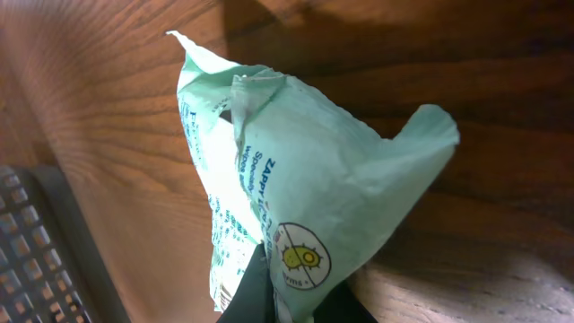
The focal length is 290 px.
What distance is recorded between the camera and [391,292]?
9.0cm

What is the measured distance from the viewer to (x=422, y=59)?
0.204 ft

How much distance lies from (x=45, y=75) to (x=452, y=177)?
1.193 feet

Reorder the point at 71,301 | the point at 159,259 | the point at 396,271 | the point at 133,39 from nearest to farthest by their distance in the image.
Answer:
the point at 396,271
the point at 133,39
the point at 159,259
the point at 71,301

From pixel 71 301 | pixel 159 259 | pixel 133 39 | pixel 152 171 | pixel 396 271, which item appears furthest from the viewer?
pixel 71 301

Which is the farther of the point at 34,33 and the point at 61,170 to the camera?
the point at 61,170

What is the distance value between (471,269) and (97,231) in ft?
1.444

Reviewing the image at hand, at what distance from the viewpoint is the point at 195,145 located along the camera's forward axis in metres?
0.090

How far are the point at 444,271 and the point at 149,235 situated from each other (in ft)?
0.736

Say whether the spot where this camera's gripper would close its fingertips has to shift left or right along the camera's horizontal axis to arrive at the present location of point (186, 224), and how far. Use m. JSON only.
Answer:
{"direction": "left", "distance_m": 0.059}

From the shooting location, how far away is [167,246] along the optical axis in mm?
215

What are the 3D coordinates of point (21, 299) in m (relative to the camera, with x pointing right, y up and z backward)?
(-0.340, -0.180, -0.375)

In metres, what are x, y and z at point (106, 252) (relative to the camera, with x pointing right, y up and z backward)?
(-0.245, -0.127, -0.398)

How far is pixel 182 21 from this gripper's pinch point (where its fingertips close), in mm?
99

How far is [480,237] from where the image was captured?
0.067 m

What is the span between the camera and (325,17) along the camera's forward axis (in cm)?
7.3

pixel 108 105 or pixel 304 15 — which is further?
pixel 108 105

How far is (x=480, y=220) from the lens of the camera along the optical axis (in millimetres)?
66

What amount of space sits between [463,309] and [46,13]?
30.6 cm

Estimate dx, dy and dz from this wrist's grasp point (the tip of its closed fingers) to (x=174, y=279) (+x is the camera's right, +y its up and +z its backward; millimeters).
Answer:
(-89, -61, -139)

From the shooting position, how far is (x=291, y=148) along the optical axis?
6.4 cm

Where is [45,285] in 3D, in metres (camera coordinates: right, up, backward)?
(-0.325, -0.170, -0.391)

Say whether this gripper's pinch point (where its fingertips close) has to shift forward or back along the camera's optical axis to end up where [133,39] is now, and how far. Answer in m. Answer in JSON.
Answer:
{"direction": "forward", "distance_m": 0.048}

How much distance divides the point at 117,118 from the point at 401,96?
0.187 m

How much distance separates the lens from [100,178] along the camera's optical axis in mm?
278

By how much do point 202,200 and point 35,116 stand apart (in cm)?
39.9
